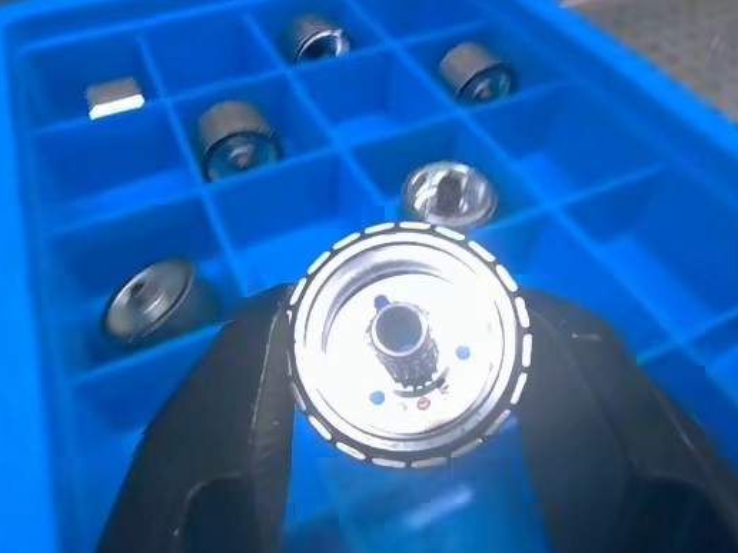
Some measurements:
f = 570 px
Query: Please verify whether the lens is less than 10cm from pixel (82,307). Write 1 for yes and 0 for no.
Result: 0
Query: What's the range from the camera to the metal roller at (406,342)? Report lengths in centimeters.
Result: around 9.4cm
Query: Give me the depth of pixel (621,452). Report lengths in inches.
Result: around 2.6in
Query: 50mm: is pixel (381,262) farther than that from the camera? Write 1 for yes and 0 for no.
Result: 1
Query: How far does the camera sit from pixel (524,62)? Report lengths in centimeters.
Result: around 24.8cm
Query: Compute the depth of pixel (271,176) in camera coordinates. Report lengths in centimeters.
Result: around 19.6cm
